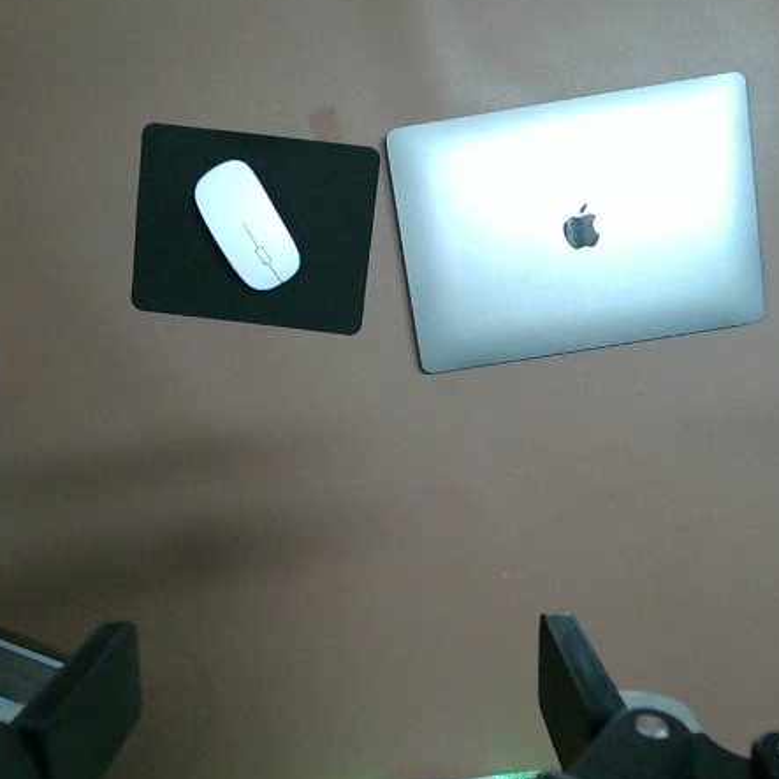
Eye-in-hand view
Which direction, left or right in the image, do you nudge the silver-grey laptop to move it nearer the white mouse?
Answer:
Left
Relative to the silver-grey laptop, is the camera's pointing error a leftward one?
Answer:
Yes
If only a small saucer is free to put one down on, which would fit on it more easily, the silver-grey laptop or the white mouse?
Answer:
The white mouse
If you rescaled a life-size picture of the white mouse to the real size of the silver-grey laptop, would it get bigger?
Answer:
Yes
